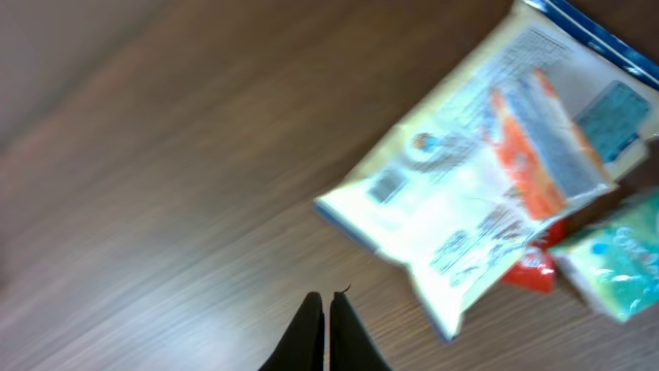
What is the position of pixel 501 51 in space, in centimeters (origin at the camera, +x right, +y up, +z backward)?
(13.0, 9.9, -24.5)

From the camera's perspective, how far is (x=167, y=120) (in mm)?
327

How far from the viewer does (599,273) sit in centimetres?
20.3

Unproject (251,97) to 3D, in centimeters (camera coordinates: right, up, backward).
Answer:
(-6.9, 8.0, -30.7)

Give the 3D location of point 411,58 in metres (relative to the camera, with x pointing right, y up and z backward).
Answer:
(0.070, 0.104, -0.275)

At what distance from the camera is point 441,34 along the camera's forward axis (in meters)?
0.27

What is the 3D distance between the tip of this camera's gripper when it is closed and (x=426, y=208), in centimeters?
14.8

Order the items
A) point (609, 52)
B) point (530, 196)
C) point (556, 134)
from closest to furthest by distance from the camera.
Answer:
point (556, 134) → point (530, 196) → point (609, 52)

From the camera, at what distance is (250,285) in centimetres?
29.0

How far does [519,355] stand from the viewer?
236 millimetres

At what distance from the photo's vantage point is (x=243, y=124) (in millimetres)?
307

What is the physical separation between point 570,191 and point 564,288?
0.11 metres

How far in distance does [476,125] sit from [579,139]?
7.2 centimetres

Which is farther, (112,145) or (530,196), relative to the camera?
(112,145)

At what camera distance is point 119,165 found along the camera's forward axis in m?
0.34

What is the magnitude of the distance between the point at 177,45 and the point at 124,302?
0.26 m

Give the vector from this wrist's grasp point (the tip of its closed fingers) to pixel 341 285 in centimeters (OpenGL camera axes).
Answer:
(1.2, -4.7, -17.7)

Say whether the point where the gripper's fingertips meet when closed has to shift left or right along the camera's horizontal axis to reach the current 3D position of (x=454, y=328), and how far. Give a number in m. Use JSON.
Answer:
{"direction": "right", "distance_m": 0.081}

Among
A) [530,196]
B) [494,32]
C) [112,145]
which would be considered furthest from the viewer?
[112,145]

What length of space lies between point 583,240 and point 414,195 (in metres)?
0.11

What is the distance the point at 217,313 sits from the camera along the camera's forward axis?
295mm

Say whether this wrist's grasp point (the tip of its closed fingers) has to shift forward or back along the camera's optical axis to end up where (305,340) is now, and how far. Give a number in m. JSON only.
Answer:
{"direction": "back", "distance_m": 0.029}

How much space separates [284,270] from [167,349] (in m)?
0.14

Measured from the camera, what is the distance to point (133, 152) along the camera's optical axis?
1.094 ft

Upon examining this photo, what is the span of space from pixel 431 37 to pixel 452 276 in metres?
0.19

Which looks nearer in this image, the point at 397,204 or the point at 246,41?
the point at 397,204

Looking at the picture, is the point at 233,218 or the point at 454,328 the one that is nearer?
the point at 454,328
